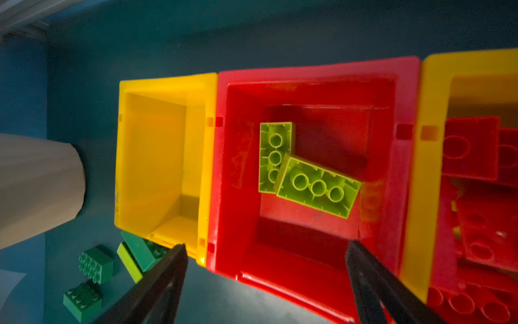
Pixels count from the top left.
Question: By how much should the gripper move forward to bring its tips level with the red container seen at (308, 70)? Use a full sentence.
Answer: The approach depth from the fingertips to the red container seen at (308, 70) is about 2 inches.

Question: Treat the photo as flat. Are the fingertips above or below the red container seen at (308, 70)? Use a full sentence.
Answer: The fingertips appear below the red container seen at (308, 70) in the photo.

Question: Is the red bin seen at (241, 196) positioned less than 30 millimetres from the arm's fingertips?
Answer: no

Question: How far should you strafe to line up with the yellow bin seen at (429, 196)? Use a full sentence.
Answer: Measured left/right from the fingertips, the yellow bin seen at (429, 196) sits 3 inches right.

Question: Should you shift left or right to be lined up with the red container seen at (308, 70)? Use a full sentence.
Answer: The red container seen at (308, 70) lies to the gripper's right.

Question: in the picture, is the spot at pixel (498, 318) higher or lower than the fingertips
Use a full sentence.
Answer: The spot at pixel (498, 318) is lower in the picture.

